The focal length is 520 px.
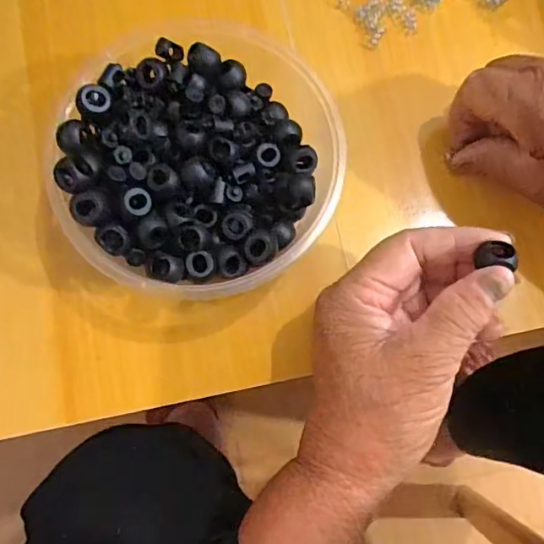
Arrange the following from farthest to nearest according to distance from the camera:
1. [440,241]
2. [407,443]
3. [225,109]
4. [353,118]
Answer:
[353,118], [225,109], [440,241], [407,443]

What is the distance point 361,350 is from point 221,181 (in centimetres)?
11.6

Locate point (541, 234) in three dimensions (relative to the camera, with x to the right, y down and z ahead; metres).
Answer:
(0.161, -0.022, 0.313)

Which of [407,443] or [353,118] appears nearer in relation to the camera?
[407,443]

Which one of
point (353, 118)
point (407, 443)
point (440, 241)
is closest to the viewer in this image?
point (407, 443)

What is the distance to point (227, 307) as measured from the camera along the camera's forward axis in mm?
296

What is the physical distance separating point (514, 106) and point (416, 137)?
7.0 cm

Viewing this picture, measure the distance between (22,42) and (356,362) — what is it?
0.944ft

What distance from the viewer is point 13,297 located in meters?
0.295

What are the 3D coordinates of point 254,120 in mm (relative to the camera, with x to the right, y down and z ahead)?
(-9, -82, 281)

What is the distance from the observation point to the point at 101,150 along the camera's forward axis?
10.16 inches

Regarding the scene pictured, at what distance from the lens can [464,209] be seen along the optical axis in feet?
1.064

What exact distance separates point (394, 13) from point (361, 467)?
277mm

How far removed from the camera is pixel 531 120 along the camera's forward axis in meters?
0.250

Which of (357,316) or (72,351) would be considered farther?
(72,351)

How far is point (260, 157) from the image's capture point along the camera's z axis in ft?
0.922

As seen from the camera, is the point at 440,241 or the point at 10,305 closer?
the point at 440,241

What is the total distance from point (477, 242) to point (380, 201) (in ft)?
0.282

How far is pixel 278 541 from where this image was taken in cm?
21.6

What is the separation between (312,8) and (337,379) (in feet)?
0.797

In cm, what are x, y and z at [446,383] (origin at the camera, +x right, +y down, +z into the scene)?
(7.1, 4.6, 21.4)

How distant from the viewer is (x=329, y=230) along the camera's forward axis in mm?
306

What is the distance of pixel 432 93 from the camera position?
324 millimetres
